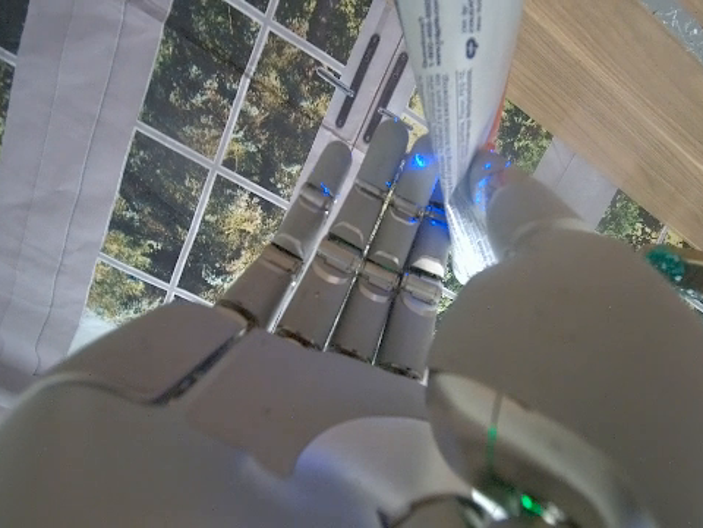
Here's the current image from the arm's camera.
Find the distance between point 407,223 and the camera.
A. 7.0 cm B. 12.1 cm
B.
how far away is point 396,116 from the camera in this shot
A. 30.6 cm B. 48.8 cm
B.
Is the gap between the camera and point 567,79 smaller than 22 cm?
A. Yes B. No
B.
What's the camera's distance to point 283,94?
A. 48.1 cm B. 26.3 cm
A.
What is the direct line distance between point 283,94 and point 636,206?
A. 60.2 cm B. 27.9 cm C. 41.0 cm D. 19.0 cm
A.
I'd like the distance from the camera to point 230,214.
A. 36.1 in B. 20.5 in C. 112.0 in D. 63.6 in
B.
